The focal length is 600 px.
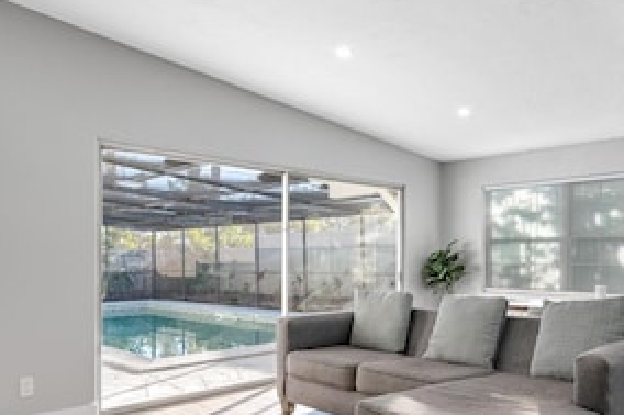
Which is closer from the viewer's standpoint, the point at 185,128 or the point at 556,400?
the point at 556,400

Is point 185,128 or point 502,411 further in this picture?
point 185,128

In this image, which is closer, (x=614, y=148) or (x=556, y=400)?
(x=556, y=400)

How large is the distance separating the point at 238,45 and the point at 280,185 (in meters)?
1.60

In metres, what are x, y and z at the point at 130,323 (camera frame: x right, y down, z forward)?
(-1.50, 0.98, 4.85)

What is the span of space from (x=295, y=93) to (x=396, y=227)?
2.22 metres

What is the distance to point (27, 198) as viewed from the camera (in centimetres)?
372

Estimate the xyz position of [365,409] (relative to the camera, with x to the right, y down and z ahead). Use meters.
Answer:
(0.24, 0.90, 2.58)

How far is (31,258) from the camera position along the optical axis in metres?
3.70

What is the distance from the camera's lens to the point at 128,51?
4.28 meters

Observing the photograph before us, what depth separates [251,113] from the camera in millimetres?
5067

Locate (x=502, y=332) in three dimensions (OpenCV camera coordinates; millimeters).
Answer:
(1177, 788, 3658)

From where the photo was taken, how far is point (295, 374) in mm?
4086

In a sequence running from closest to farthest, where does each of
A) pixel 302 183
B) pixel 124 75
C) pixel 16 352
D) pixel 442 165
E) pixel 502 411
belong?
pixel 502 411 → pixel 16 352 → pixel 124 75 → pixel 302 183 → pixel 442 165

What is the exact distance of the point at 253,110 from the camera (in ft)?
16.7

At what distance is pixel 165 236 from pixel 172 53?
1464 millimetres

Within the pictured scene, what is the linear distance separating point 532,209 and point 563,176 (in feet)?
1.59

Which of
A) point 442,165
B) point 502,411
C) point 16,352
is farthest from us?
point 442,165

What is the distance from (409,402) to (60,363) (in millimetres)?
2348

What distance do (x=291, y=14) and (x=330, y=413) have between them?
2572 mm

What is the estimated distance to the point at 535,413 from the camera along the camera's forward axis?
2.41 metres

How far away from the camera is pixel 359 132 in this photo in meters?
6.10

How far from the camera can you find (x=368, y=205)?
6.42 meters
